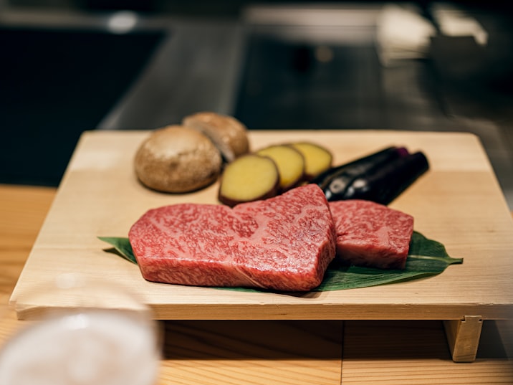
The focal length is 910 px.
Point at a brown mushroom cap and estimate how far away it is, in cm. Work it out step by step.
Pixel: (177, 160)
Opposite edges: (134, 160), (221, 160)
Size in the image = 221 - 134 = 87 px
True size: about 6.2 cm
Depth = focal length * true size / size in the image = 910 * 6.2 / 87 = 64.9 cm
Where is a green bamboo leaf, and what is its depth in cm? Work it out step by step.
Pixel: (350, 274)
Opposite edges: (109, 251), (459, 262)
Size in the image = sqrt((459 - 109)^2 + (262 - 251)^2) = 350 px
True size: about 21.6 cm
Depth = focal length * true size / size in the image = 910 * 21.6 / 350 = 56.2 cm
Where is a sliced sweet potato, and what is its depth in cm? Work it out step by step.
Pixel: (248, 180)
Opposite edges: (218, 192), (276, 168)
Size in the image = sqrt((276 - 218)^2 + (192 - 168)^2) = 63 px
True size: about 4.4 cm
Depth = focal length * true size / size in the image = 910 * 4.4 / 63 = 63.6 cm
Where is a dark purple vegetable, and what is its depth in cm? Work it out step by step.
Pixel: (374, 176)
Opposite edges: (321, 187), (428, 164)
Size in the image = sqrt((428 - 321)^2 + (187 - 164)^2) = 109 px
True size: about 7.7 cm
Depth = focal length * true size / size in the image = 910 * 7.7 / 109 = 64.3 cm
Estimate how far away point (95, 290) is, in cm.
43.2
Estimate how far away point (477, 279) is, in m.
0.55
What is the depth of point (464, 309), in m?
0.54
